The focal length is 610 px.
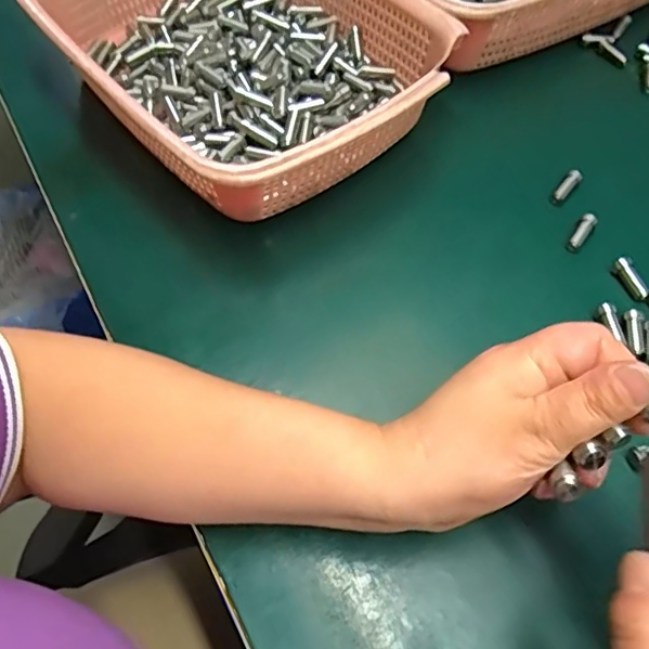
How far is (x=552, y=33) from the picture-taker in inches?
18.80

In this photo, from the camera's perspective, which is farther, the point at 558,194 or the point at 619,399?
the point at 558,194

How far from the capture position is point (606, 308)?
14.11 inches

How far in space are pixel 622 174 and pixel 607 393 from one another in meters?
0.252

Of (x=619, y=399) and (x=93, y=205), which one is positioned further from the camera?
(x=93, y=205)

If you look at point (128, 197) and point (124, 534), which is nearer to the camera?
point (128, 197)

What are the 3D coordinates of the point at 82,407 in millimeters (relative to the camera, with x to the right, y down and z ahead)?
(-107, 37, 267)

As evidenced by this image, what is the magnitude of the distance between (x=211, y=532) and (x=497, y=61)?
0.403m

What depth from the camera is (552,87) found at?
47.3 cm

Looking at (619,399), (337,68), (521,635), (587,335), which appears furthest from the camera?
(337,68)

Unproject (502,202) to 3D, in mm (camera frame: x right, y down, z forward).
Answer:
(119, -82, 408)

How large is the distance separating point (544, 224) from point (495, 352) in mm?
174

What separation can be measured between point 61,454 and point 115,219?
0.640 ft

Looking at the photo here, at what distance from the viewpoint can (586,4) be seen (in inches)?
18.28

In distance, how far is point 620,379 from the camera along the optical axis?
0.763ft

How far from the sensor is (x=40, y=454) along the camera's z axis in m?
0.264

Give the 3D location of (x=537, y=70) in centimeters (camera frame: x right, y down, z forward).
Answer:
(17.2, -20.4, 48.6)

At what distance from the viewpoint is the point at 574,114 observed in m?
0.458

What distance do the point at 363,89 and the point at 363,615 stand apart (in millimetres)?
338

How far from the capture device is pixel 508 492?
0.807 ft

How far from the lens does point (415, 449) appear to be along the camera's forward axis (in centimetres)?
25.0

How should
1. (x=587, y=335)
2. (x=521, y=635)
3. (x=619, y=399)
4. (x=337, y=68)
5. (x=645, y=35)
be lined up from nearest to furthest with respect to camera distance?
(x=619, y=399) → (x=587, y=335) → (x=521, y=635) → (x=337, y=68) → (x=645, y=35)

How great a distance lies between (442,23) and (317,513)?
0.325 m
